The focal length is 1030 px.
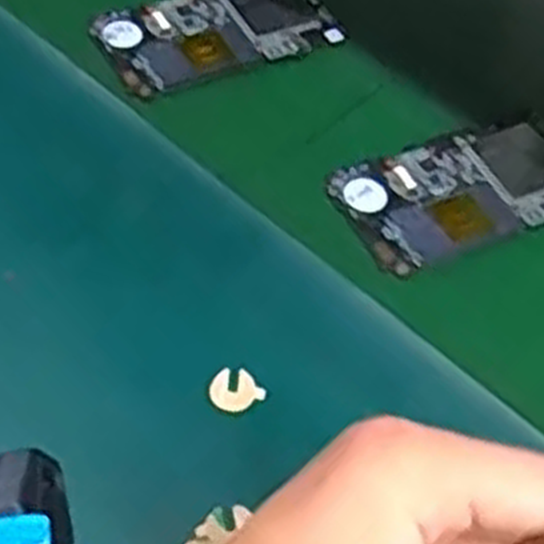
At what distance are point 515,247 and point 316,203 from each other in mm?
92

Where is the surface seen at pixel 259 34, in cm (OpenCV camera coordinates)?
(-0.7, -12.6, 54.2)

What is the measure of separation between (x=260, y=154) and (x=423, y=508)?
0.889ft

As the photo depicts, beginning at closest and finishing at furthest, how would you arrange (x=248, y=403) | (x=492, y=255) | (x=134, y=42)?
(x=248, y=403) → (x=492, y=255) → (x=134, y=42)

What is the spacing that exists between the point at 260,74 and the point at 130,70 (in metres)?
0.067

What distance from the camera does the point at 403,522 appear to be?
9.83 inches

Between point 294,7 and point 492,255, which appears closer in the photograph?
point 492,255

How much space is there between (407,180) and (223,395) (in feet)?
0.502

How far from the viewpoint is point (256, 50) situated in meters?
0.536

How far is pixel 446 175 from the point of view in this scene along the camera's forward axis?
1.631 ft

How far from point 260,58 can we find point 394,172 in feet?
0.326

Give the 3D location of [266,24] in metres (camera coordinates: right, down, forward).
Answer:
(-0.003, -0.132, 0.545)

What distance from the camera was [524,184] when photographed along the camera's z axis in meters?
0.500

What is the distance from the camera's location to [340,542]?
249mm

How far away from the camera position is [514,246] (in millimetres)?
469

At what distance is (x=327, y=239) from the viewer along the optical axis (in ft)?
1.524

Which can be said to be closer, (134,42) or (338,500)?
(338,500)

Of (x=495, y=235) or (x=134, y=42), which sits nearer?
(x=495, y=235)

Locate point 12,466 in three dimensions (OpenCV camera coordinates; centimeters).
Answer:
(-7.8, 5.8, 30.6)

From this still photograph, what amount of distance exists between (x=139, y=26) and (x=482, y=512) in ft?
1.172

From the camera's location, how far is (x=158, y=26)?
0.538 meters

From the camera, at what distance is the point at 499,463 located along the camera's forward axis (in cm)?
26.4

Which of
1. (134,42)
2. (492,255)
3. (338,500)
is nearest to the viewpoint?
(338,500)
